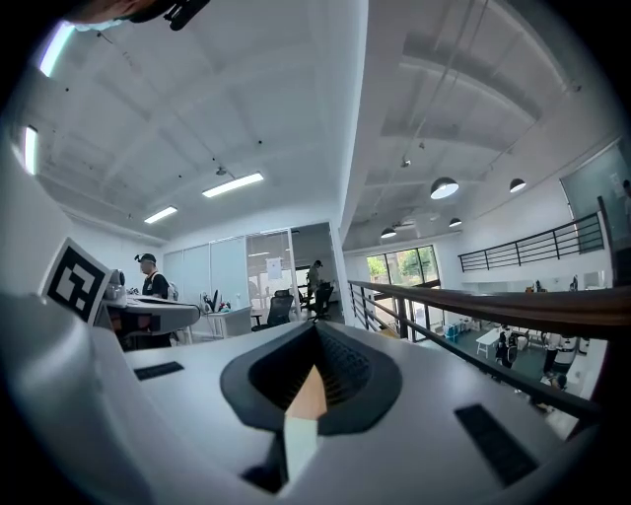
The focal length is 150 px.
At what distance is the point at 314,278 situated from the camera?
4.777m

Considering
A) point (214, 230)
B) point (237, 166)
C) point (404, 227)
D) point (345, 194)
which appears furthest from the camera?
point (404, 227)

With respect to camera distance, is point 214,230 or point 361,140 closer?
point 361,140

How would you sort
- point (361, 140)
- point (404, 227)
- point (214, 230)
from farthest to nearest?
point (404, 227) → point (214, 230) → point (361, 140)

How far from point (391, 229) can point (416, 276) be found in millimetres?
3162

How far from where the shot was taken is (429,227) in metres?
4.484

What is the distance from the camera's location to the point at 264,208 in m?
3.384

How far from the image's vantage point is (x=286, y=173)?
315.5 cm

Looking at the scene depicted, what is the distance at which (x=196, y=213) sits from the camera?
11.677 ft

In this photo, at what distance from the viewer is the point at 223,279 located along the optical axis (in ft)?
10.165

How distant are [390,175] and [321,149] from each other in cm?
197.8

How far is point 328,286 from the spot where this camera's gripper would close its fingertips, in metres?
3.472

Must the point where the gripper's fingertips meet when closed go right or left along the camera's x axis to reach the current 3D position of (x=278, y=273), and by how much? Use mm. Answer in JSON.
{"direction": "left", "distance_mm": 776}

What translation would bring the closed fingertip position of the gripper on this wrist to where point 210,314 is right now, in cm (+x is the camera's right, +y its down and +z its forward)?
(-168.9, 98.0, 188.7)

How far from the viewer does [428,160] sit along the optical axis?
9.258 feet

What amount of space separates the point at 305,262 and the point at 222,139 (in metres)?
4.784

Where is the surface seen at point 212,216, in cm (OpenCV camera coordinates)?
(-278.5, -91.8, 348.8)

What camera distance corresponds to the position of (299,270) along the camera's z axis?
6.131 metres

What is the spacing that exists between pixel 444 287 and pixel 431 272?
90.2cm

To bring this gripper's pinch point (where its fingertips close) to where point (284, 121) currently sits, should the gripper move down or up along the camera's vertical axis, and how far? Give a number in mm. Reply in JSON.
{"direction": "up", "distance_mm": 2190}

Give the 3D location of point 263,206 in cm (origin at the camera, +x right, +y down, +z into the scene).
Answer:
(-124.9, -106.0, 339.6)

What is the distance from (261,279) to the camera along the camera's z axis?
10.066 feet

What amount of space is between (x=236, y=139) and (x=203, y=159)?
0.848 metres

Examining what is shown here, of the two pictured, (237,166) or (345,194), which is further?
(237,166)

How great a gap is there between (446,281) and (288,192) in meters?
7.377

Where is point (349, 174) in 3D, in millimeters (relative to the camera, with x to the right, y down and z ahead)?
(361, -809, 1445)

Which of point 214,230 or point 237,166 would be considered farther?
point 214,230
